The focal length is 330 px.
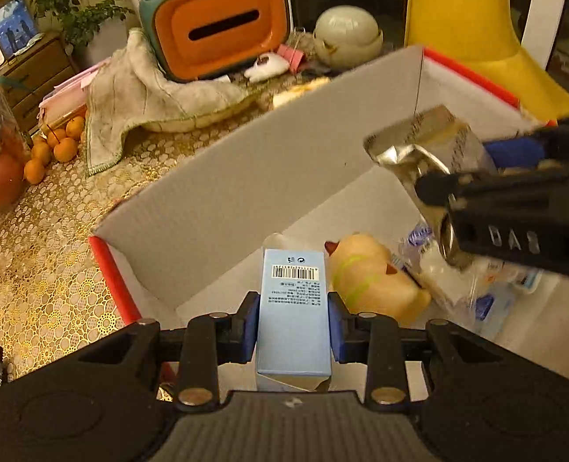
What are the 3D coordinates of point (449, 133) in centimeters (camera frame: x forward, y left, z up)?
(16.3, -9.3, 5.5)

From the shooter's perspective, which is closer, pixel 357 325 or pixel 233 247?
pixel 357 325

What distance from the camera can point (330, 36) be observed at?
1.153 feet

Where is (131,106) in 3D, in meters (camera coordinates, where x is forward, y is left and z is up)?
(0.385, 0.207, 0.166)

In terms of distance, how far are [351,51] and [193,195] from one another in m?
0.29

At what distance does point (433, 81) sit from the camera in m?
0.24

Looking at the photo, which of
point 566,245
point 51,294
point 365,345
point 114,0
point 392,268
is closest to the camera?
point 566,245

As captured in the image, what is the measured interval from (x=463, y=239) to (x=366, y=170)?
19.4 cm

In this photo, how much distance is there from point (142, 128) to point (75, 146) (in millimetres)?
106

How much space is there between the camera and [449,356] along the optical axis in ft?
0.23

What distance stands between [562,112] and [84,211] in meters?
0.70

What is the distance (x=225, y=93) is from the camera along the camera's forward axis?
365 mm

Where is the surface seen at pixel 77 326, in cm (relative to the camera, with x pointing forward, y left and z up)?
(24.3, 18.5, -8.6)

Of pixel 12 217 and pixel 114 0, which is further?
pixel 114 0

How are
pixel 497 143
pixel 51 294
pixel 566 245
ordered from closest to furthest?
pixel 566 245
pixel 497 143
pixel 51 294

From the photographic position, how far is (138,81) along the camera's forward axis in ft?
1.25

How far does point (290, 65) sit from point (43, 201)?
14.91 inches

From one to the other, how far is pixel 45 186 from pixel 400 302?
446 mm

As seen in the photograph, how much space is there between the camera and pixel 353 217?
271 millimetres

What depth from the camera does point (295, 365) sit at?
11.8cm

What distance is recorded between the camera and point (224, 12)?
0.35 metres

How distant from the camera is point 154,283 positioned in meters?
0.21

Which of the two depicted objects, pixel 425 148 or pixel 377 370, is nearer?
pixel 377 370
